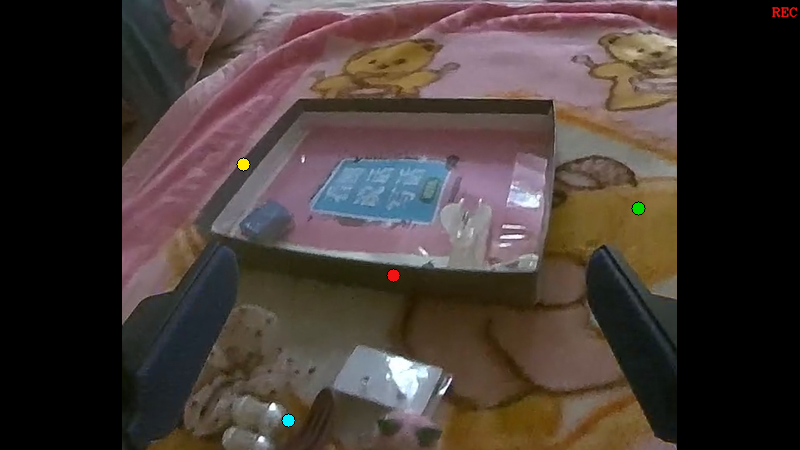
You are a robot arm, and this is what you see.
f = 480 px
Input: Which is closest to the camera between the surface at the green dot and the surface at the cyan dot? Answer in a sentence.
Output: Of the surface at the green dot and the surface at the cyan dot, the shallower in depth is the surface at the cyan dot.
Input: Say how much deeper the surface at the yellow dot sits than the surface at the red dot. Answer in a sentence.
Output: Taking the surface at the red dot as the reference, the surface at the yellow dot is farther away by 122 millimetres.
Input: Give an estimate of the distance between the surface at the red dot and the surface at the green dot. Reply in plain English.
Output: Straight-line distance, the surface at the red dot to the surface at the green dot: 216 millimetres.
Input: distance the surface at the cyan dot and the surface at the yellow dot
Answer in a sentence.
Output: The distance separating the surface at the cyan dot and the surface at the yellow dot is roughly 281 millimetres.
